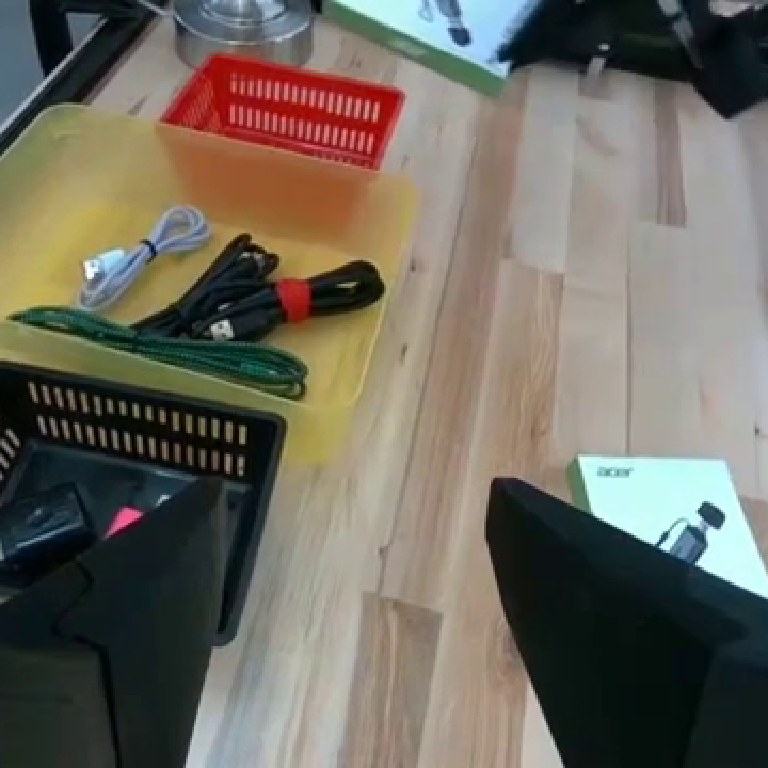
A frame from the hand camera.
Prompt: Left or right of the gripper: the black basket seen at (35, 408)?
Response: It's left for the black basket seen at (35, 408).

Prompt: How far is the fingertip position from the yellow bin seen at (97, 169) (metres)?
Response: roughly 0.44 metres

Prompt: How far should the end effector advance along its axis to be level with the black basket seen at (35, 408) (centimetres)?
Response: I'd say 24 centimetres.

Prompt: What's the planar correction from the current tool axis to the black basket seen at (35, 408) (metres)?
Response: Shift 0.15 metres left and 0.08 metres down.

